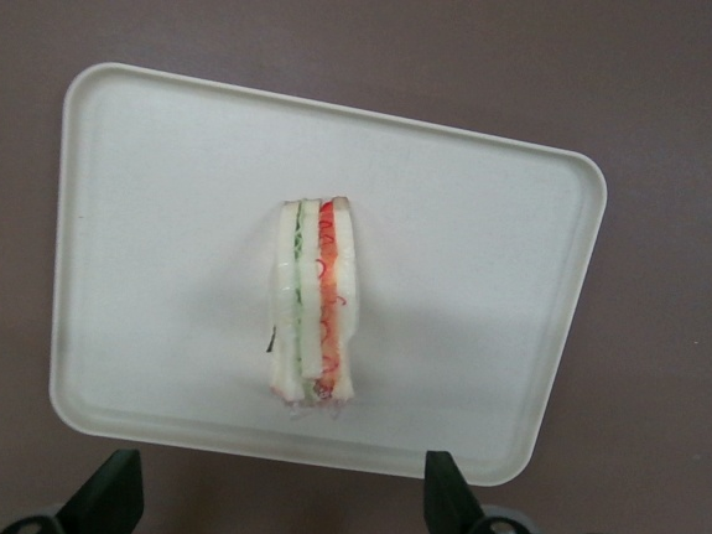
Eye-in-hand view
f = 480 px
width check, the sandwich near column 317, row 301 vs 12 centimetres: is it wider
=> no
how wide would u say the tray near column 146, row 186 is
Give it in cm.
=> 27.1 centimetres
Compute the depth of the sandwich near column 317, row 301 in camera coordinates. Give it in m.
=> 0.312 metres
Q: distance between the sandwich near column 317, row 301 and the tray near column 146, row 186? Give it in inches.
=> 5.8 inches
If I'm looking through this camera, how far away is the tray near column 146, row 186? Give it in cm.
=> 33.5 centimetres
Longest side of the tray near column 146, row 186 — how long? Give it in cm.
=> 38.8 centimetres
